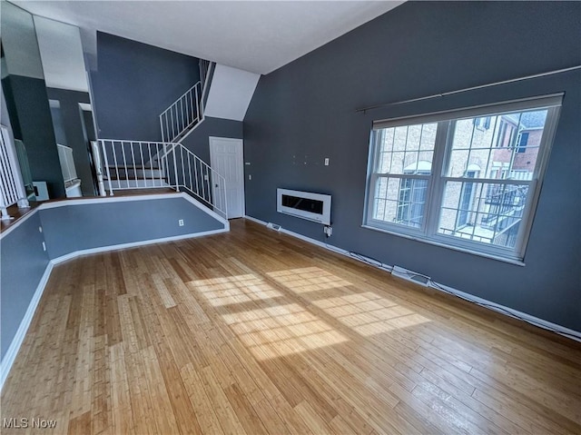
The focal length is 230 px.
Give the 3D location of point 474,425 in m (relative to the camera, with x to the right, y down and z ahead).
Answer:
(1.00, 1.13, 1.24)

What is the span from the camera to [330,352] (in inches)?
67.7

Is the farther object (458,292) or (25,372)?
(458,292)

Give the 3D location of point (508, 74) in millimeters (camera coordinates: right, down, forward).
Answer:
(1855, -1219, 1926)

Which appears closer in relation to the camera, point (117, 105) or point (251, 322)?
point (251, 322)

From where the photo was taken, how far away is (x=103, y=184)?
145 inches

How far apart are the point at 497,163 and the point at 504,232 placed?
2.16 ft

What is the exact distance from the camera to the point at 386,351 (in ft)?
5.69

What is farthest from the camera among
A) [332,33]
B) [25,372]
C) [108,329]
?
[332,33]

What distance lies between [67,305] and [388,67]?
432cm

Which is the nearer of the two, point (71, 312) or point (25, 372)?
point (25, 372)

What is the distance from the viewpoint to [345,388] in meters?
1.44

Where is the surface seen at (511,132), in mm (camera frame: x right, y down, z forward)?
(2006, -774, 2057)

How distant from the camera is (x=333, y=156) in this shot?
3531mm

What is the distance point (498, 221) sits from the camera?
2221 mm

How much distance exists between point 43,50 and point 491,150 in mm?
5524

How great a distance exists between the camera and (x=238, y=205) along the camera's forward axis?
5.92 metres

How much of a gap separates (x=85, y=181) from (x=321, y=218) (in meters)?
3.97

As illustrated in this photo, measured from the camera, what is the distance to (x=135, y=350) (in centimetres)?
172

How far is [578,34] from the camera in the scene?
5.33ft

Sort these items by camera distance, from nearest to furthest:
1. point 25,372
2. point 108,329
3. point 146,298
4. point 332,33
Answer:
point 25,372 < point 108,329 < point 146,298 < point 332,33

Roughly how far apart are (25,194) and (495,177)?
5.21m

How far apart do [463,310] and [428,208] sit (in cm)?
110
